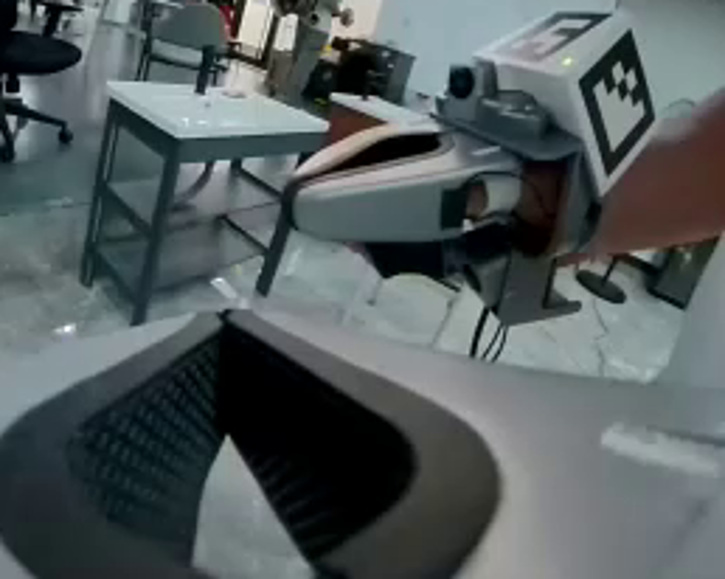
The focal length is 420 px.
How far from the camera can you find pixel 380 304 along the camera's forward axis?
2178mm

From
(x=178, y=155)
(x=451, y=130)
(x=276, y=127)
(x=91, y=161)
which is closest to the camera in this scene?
(x=451, y=130)

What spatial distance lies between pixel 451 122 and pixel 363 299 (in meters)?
1.93

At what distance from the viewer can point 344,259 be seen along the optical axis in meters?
2.43

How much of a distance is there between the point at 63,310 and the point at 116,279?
0.22 meters

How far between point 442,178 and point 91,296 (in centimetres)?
152.6

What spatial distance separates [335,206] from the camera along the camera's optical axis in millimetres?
193

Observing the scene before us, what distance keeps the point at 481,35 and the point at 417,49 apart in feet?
2.30

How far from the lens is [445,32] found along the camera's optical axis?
13.200ft

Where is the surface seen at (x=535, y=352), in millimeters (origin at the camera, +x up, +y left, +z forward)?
(-342, -865, 2340)

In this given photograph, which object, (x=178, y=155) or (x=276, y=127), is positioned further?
(x=276, y=127)

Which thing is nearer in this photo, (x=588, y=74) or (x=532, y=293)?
(x=588, y=74)

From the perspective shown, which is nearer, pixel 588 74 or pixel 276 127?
pixel 588 74

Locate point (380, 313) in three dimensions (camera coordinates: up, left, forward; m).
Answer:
(-0.109, -0.084, 2.120)

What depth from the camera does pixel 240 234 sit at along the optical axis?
1877 mm

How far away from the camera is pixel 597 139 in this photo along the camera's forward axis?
20.7cm

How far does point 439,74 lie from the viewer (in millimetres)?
4203

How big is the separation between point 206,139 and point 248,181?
0.71 meters

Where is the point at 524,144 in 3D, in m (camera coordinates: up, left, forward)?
(0.064, -0.081, 0.207)

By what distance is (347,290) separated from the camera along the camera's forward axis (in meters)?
2.19

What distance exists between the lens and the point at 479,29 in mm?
3889

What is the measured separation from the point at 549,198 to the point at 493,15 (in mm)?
4565

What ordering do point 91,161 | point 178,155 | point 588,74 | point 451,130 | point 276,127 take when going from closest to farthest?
point 588,74 → point 451,130 → point 178,155 → point 276,127 → point 91,161
